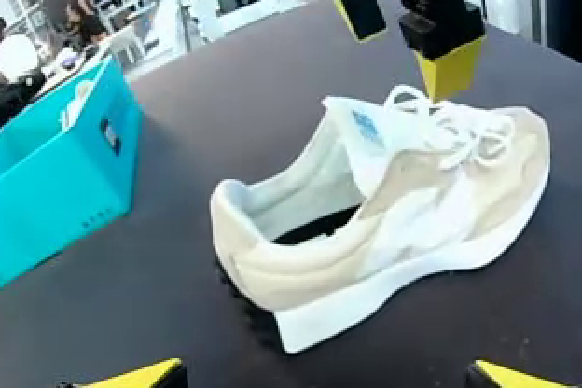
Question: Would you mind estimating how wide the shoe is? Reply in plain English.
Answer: 138mm wide.

